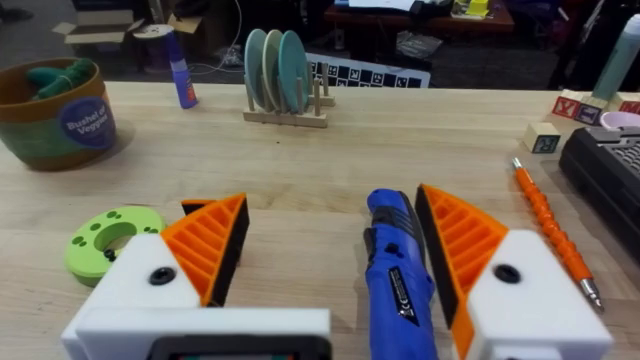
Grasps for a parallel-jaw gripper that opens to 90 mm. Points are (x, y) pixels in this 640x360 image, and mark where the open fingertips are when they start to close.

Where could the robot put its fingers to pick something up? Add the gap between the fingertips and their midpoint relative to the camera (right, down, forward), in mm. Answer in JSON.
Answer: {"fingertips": [[508, 139], [571, 145]], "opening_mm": 80, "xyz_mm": [293, -44, 498]}

